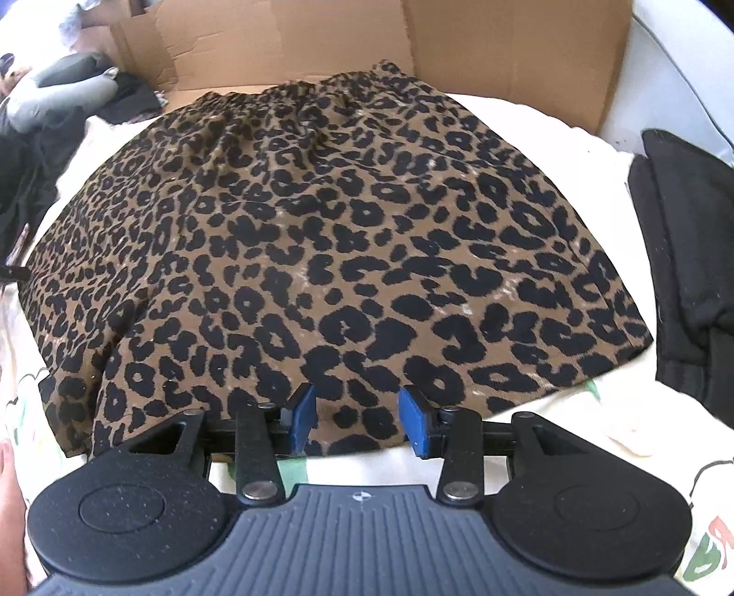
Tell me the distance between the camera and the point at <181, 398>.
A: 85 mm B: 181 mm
B: 181 mm
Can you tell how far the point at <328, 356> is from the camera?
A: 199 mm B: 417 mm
A: 199 mm
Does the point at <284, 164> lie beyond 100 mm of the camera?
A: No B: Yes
B: Yes
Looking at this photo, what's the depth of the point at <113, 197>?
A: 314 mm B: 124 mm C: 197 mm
A: 314 mm
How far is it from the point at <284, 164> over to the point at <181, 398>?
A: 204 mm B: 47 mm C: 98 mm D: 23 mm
A: 204 mm
